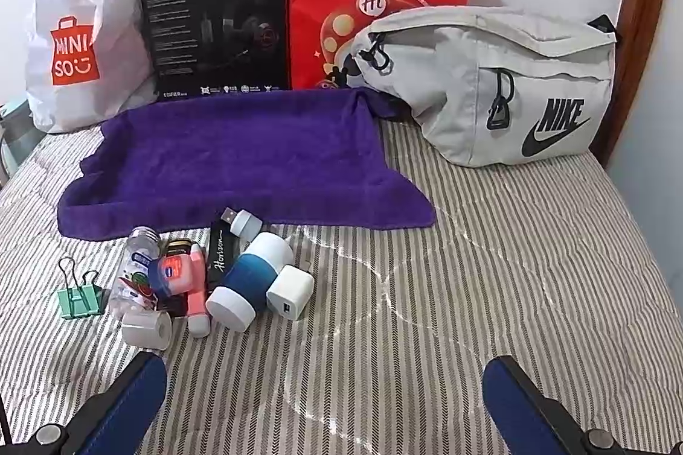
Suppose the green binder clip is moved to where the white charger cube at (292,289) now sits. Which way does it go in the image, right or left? right
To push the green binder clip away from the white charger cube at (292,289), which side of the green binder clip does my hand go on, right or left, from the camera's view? right
